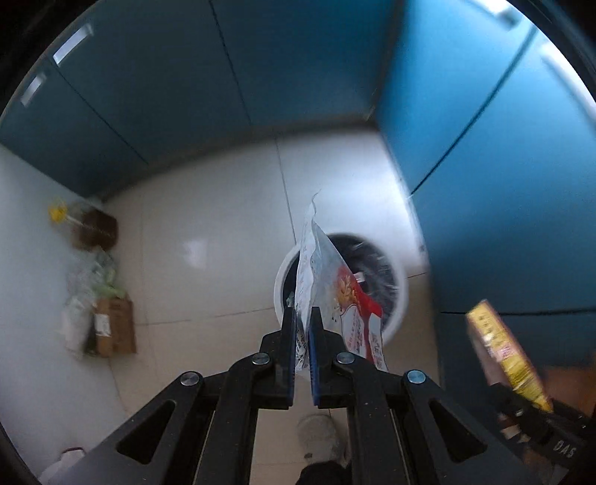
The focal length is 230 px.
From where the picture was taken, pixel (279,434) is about 56.2 centimetres away.
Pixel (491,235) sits 29.7 centimetres from the camera.
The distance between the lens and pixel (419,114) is 41.6 centimetres.
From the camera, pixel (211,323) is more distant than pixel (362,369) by 57.2 centimetres.
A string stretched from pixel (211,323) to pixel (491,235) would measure 74.7 centimetres.
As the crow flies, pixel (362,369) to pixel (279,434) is 73.0 centimetres.
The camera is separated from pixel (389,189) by 70.9 centimetres.
